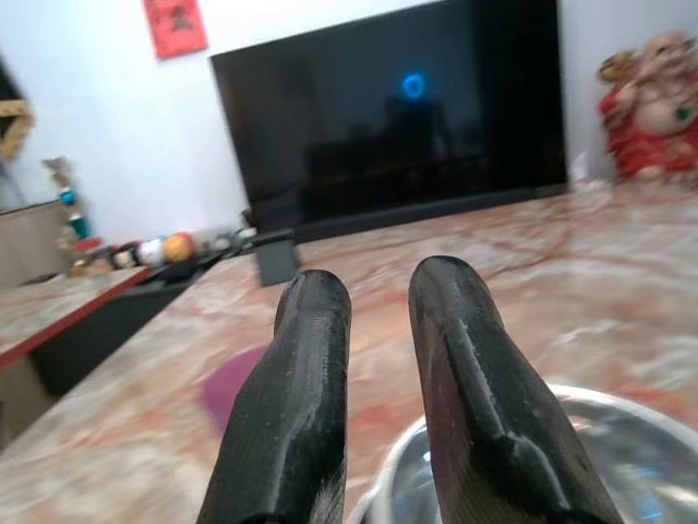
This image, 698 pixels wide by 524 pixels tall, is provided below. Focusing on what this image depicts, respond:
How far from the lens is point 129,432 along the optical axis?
1.251 feet

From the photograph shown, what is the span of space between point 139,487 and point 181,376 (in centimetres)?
15.8

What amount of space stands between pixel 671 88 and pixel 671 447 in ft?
4.534

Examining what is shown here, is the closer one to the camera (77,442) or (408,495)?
(408,495)

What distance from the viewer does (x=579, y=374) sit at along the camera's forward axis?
12.84 inches

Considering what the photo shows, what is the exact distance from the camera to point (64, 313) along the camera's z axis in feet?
2.609

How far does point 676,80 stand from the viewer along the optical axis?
1218mm

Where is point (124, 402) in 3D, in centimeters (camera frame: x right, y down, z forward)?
(-22.3, 13.5, 43.5)

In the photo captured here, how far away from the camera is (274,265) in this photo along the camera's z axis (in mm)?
695

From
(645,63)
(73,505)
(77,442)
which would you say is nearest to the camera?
(73,505)

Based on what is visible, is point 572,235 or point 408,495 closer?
point 408,495

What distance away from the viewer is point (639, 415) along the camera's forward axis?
21.0 centimetres

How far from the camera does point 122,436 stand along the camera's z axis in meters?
0.380

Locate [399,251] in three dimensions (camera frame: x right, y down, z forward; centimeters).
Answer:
(7.8, -2.1, 72.5)

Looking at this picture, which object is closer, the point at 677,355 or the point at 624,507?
the point at 624,507

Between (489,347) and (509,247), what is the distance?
594mm

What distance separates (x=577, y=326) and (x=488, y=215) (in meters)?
0.458

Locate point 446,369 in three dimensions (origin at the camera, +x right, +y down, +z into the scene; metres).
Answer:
(0.015, 0.017, 0.072)

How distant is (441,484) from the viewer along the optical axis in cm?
8.2

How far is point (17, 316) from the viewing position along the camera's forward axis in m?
0.843

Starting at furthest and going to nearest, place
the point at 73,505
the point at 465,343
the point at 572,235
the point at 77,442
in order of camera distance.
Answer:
the point at 572,235, the point at 77,442, the point at 73,505, the point at 465,343

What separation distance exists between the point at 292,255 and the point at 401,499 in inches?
20.76

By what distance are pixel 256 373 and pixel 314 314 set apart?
1.7 cm
